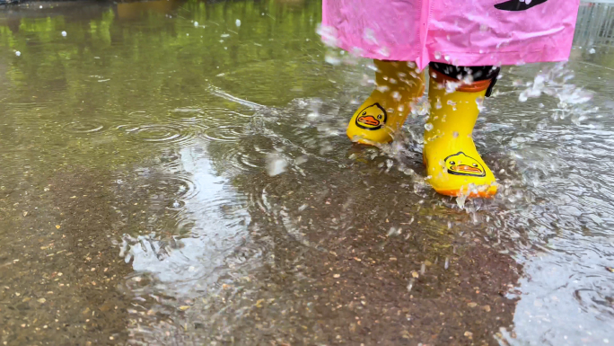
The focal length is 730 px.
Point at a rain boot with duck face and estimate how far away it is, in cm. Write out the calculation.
Pixel: (455, 139)
Edge pixels: (448, 76), (461, 195)
Size in pixels = sqrt((461 - 448)^2 + (195 - 76)^2) = 120 px
True size ≈ 20.0 cm
Distance from the camera = focal length * true size / size in pixels = 730 * 20.0 / 120 = 121.7 cm
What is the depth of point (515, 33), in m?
1.148
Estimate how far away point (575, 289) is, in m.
0.962
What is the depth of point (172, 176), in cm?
122.1
